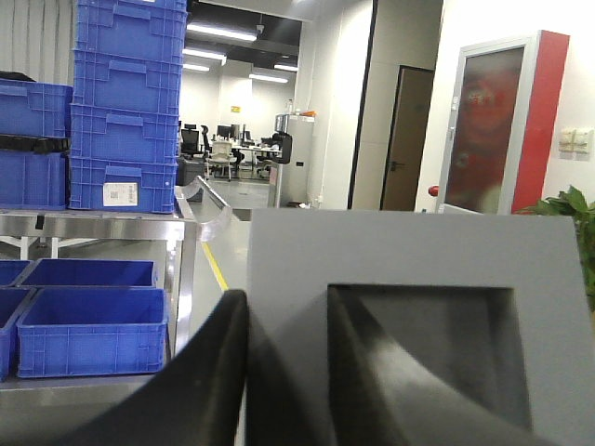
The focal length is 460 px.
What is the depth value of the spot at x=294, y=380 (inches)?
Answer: 4.3in.
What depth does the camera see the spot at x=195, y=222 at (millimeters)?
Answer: I'd say 1288mm.
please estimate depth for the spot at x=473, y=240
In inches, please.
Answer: The spot at x=473, y=240 sits about 5.0in away.
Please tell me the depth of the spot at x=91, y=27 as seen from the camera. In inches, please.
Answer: Around 50.8in.
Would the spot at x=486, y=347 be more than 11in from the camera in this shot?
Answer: no
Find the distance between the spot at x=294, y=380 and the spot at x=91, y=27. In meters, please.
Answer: Around 1.409m, point to point.
